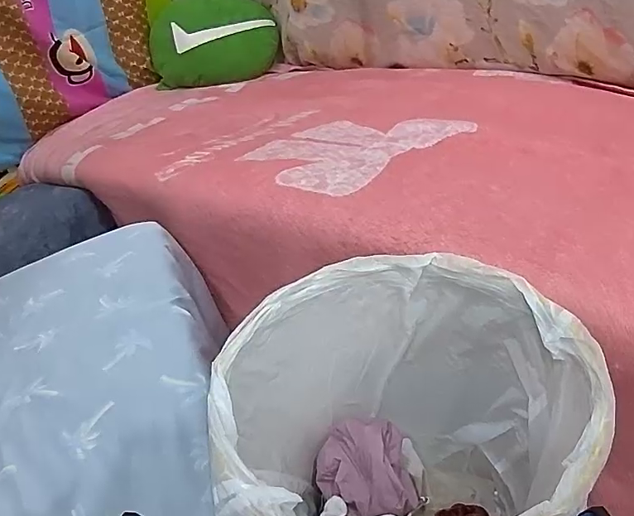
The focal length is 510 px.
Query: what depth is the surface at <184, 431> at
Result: About 12 in
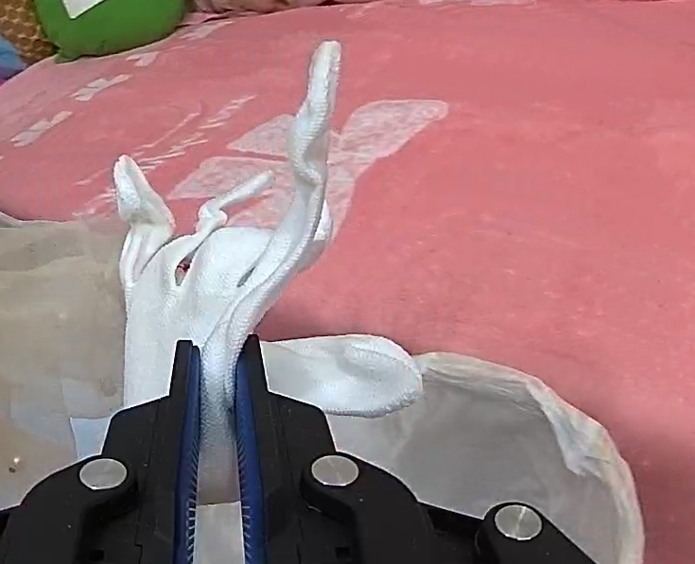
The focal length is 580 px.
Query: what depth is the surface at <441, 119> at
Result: About 23 in
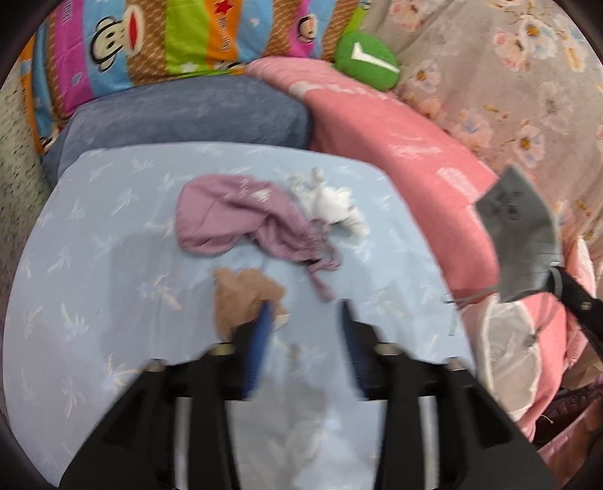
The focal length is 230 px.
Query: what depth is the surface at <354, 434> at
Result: About 7 in
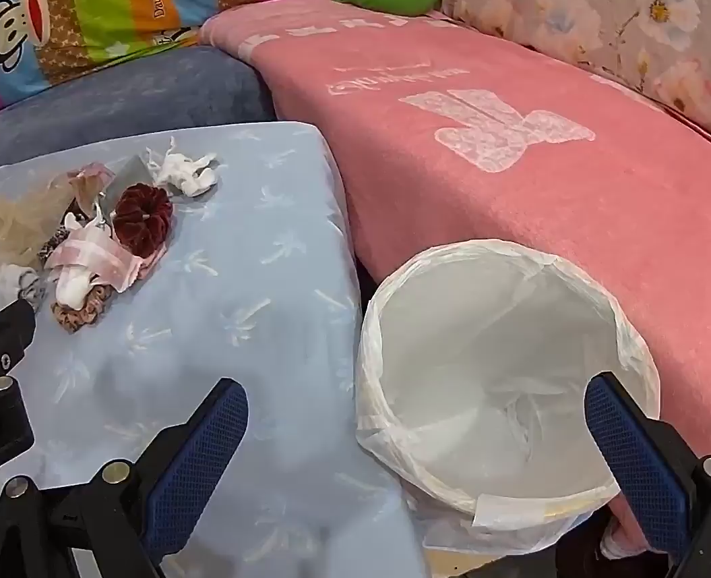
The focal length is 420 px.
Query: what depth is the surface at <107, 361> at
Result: About 12 in
